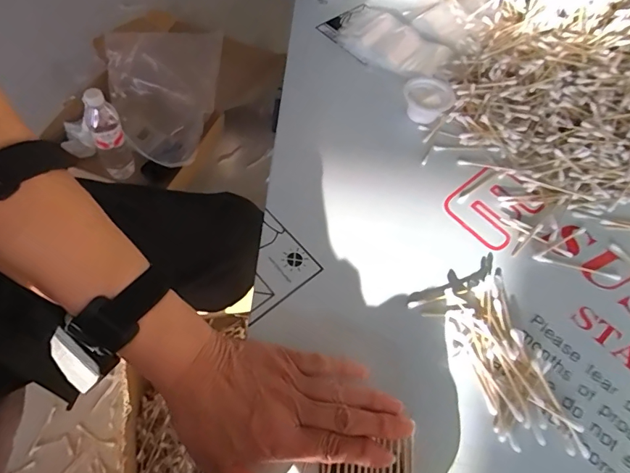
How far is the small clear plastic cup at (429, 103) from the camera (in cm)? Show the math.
Endpoints: (404, 98), (455, 98)
Physical size ≈ 5.7 cm
Apparent size = 455 - 404 = 51 px
Focal length ≈ 440 px
Distance from the camera = focal length · physical size / apparent size = 440 · 5.7 / 51 = 49.2 cm
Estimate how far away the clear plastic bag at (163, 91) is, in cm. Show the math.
Endpoints: (163, 32), (163, 166)
Physical size ≈ 30.6 cm
Apparent size = 166 - 32 = 134 px
Distance from the camera = focal length · physical size / apparent size = 440 · 30.6 / 134 = 100.5 cm
